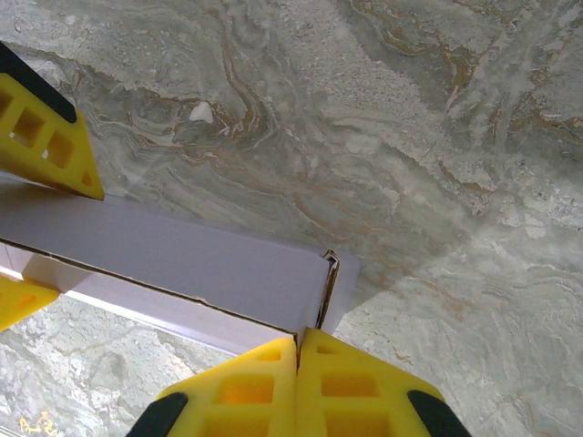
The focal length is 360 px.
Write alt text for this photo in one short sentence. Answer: Yellow gripper fingers around a pale lavender cardboard box on a grey marbled surface.
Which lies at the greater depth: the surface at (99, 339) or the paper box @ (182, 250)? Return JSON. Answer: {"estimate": "surface at (99, 339)"}
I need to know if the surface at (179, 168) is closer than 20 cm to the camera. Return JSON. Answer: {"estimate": false}
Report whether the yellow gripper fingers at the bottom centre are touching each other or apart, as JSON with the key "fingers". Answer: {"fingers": "touching"}
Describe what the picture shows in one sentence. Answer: A close view from a gripper camera shows a pale lavender cardboard box on a grey and brown marbled surface, with yellow gripper fingers at the bottom and another pair of yellow fingers at the left edge.
